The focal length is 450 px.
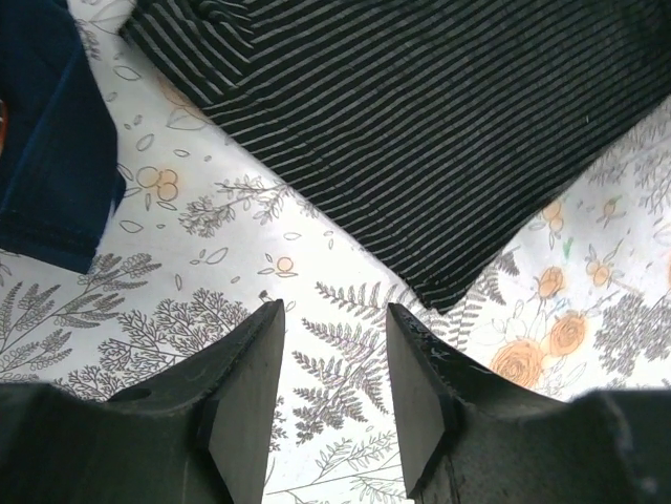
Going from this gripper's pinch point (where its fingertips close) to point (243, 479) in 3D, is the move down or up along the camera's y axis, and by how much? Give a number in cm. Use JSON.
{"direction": "down", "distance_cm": 2.4}

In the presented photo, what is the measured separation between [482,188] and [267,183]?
11.3 cm

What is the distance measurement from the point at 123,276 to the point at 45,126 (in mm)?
75

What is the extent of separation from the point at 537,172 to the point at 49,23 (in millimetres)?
228

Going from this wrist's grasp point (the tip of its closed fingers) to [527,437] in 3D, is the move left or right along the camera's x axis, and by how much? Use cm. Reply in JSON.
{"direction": "right", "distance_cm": 1.9}

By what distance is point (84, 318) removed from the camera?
198 mm

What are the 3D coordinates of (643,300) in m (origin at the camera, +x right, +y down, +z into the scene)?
(0.204, 0.032, 0.294)

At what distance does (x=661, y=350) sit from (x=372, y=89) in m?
0.272

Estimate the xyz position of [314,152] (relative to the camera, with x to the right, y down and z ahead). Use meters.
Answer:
(-0.010, -0.046, 0.211)

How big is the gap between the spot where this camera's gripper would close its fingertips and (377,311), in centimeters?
9.4

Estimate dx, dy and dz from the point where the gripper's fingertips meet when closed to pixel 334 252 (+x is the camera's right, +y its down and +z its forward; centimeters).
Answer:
(0.1, -2.0, 7.6)

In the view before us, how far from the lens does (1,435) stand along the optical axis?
32 mm

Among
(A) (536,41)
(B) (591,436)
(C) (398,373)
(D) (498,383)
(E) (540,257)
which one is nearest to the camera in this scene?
(B) (591,436)

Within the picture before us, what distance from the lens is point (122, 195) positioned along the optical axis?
0.179m

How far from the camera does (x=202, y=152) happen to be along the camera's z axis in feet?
0.651

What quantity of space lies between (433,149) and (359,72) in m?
0.053

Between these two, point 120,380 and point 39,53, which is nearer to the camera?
point 39,53

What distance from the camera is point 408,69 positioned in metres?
0.212

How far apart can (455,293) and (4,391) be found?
0.231 metres

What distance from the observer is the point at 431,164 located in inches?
8.96

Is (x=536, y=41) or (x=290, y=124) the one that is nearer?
(x=290, y=124)

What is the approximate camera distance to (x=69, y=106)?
0.496 feet

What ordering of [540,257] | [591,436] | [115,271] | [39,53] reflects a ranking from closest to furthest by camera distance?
[591,436] < [39,53] < [115,271] < [540,257]

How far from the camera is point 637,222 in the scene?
27.8cm

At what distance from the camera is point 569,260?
26.9 centimetres

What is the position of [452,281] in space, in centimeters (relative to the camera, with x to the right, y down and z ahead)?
(6.4, 1.6, 24.4)

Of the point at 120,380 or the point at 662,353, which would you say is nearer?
the point at 120,380
